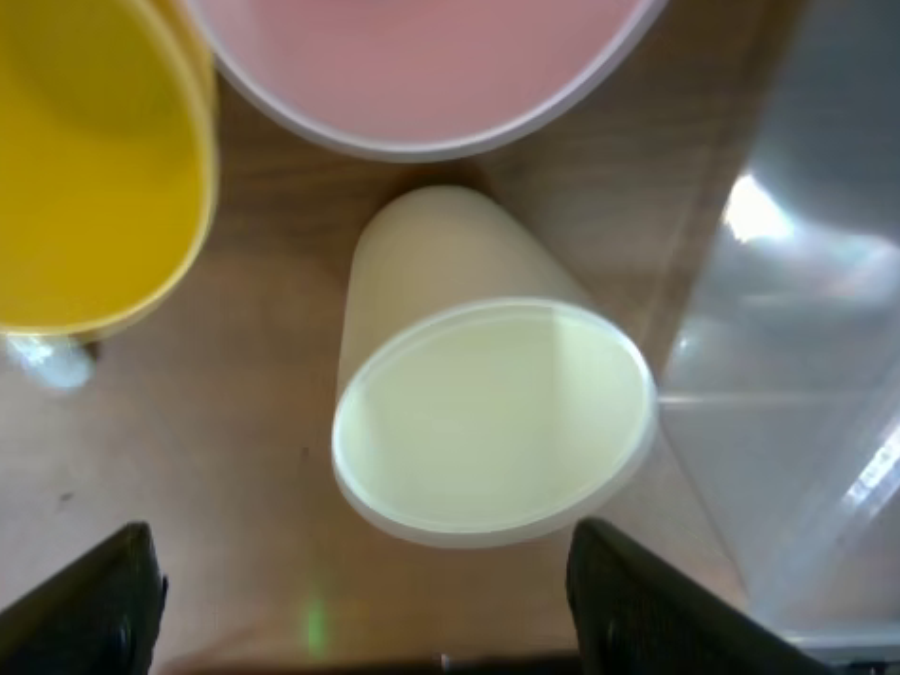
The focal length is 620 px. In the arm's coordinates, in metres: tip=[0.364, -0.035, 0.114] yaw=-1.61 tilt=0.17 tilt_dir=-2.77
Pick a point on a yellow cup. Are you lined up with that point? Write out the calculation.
Yellow cup: at (38, 86)
Where the gripper would land: (354, 382)
Gap right in the picture ≈ -0.077 m
Gap up in the picture ≈ 0.045 m
Picture right, in the arm's axes = (cos(yaw), sin(yaw)) = (cos(-1.61), sin(-1.61)) = (-0.039, -0.999)
Picture up, in the arm's axes = (-sin(yaw), cos(yaw)) = (0.999, -0.039)
Move = gap right × picture right + gap up × picture up = -0.077 × (-0.039, -0.999) + 0.045 × (0.999, -0.039) = (0.048, 0.075) m
Target = tip + move = (0.364, -0.035) + (0.048, 0.075) = (0.412, 0.040) m
Length of the move = √(0.048² + 0.075²) = 0.089 m
Lined up (within 0.02 m)? 0.089 ≥ 0.02, so no
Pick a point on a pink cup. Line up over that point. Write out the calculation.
Pink cup: at (410, 76)
Where the gripper would land: (354, 382)
Gap right in the picture ≈ 0.011 m
Gap up in the picture ≈ 0.059 m
Picture right, in the arm's axes = (cos(yaw), sin(yaw)) = (cos(-1.61), sin(-1.61)) = (-0.039, -0.999)
Picture up, in the arm's axes = (-sin(yaw), cos(yaw)) = (0.999, -0.039)
Move = gap right × picture right + gap up × picture up = 0.011 × (-0.039, -0.999) + 0.059 × (0.999, -0.039) = (0.059, -0.013) m
Target = tip + move = (0.364, -0.035) + (0.059, -0.013) = (0.423, -0.048) m
Length of the move = √(0.059² + (-0.013)²) = 0.060 m
Lined up already (within 0.02 m)? 0.060 ≥ 0.02, so no
